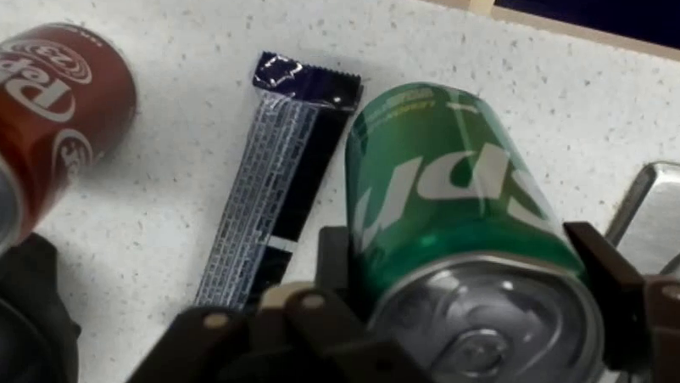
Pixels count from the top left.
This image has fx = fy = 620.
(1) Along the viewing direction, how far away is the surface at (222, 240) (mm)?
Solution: 285 mm
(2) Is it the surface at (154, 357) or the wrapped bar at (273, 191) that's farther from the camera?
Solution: the wrapped bar at (273, 191)
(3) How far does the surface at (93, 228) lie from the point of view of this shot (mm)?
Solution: 310 mm
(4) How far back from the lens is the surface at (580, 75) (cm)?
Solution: 27.2 cm
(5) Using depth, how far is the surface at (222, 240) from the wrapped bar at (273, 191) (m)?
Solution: 0.036 m
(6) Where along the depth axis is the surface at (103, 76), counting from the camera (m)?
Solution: 0.250 m
